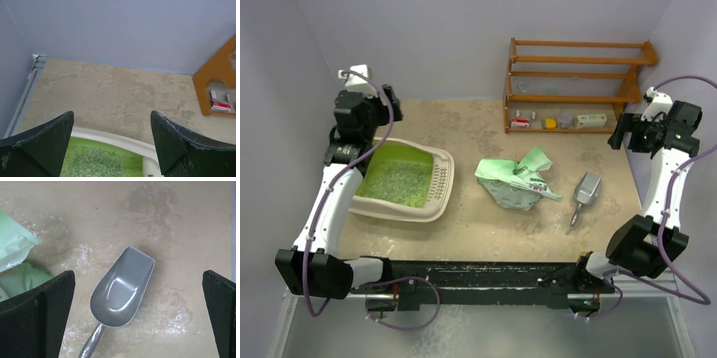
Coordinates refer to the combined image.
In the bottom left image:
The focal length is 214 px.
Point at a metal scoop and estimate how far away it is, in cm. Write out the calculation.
Pixel: (122, 288)
Edge pixels: (90, 299), (129, 322)
Span in pixels = √((129 - 90)² + (322 - 299)²) = 45 px
True span ≈ 7.5 cm
Distance = focal length × true span / span in pixels = 214 × 7.5 / 45 = 35.7 cm
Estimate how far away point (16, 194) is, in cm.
40.8
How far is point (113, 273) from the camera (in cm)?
37.7
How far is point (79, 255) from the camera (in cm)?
40.0
